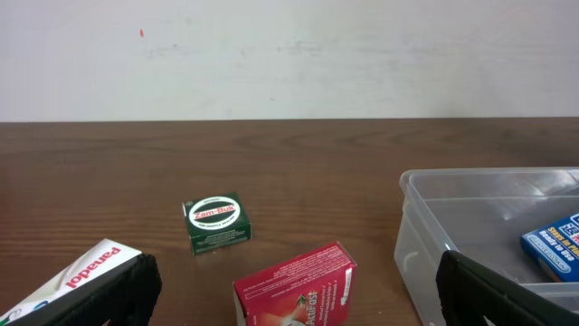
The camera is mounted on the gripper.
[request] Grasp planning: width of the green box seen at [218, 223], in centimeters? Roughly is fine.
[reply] 6 cm
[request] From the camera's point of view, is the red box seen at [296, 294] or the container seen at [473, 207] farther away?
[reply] the container
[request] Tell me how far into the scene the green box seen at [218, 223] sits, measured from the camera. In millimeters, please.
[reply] 314 mm
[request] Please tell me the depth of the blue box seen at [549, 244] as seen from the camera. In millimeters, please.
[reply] 284 mm
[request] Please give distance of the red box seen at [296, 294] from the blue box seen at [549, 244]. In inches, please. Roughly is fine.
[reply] 10 in
